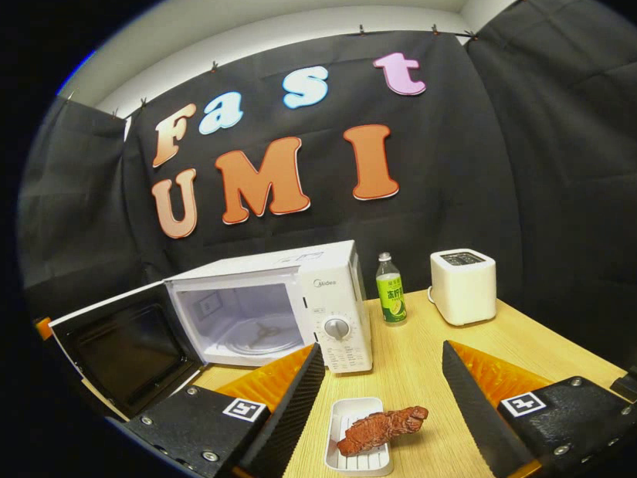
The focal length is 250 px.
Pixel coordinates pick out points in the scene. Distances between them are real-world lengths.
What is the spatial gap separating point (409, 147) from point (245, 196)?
67.7cm

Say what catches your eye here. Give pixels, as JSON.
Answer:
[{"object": "white tray", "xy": [360, 462]}]

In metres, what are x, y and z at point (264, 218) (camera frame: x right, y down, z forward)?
(-0.214, -0.090, 0.951)

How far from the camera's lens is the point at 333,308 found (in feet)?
1.269

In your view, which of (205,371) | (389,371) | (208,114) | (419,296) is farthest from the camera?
(208,114)

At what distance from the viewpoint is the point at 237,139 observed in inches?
37.05

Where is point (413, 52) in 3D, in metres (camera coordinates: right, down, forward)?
(0.371, -1.021, 0.790)

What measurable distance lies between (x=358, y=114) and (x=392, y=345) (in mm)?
909

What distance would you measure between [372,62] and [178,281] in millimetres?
1173

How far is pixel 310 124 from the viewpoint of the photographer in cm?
88.8

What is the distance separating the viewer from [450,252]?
623 mm

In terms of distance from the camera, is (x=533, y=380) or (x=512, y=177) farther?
(x=512, y=177)

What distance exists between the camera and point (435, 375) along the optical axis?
325 millimetres

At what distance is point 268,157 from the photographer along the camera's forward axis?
3.006ft

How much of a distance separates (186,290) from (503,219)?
3.714ft

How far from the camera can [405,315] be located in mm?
572

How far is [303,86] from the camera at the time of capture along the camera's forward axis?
881 millimetres

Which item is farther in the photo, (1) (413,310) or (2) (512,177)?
(2) (512,177)
